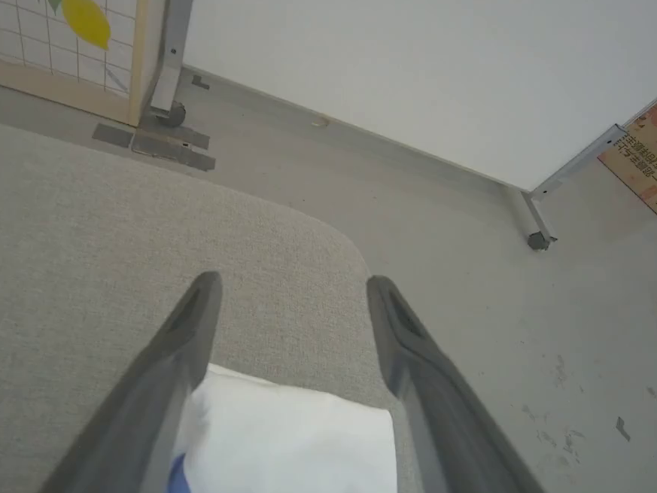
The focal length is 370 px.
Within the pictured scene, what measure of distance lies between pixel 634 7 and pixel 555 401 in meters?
0.865

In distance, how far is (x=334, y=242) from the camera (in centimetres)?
35.1

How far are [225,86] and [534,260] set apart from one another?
3.326 feet

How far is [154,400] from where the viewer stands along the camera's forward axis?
67mm

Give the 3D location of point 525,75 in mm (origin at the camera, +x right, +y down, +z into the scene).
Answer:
(473, -412, 949)

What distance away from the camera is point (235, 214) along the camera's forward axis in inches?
11.96

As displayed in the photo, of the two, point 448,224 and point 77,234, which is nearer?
point 77,234

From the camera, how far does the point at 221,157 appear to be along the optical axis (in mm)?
820

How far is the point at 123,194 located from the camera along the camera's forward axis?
0.259 metres

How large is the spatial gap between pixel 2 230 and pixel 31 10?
617 mm

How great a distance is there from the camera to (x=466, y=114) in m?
1.022

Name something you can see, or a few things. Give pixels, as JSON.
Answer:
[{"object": "bunched white-and-blue soft garment", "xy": [289, 447]}]

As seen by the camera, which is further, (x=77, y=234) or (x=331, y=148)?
(x=331, y=148)

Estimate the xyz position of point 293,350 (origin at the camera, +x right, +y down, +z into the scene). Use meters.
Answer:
(-0.024, 0.072, 0.255)

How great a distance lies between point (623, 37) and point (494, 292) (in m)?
0.643

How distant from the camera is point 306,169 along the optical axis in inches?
36.49

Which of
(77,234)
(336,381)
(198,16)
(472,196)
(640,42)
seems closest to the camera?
(77,234)

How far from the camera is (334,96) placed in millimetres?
953
